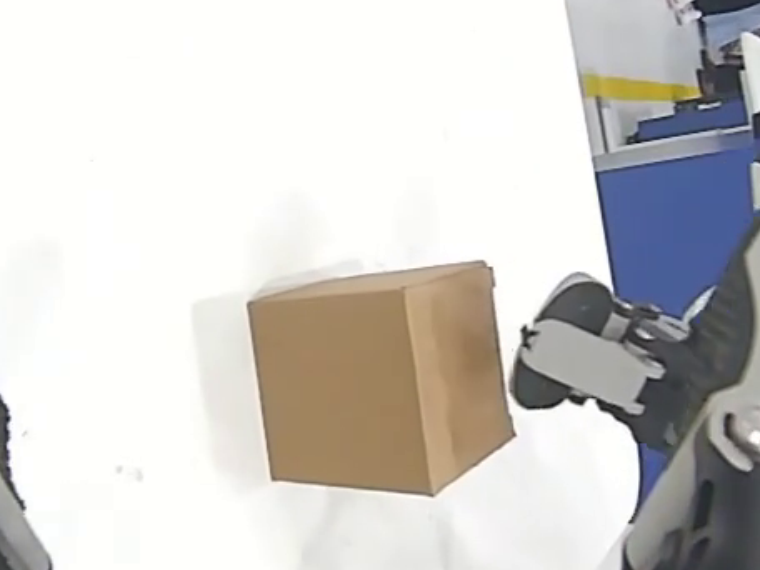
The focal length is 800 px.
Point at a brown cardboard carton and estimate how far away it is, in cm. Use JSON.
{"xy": [379, 374], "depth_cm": 31.6}
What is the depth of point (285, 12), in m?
0.408
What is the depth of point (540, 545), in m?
0.560
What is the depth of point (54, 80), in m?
0.288
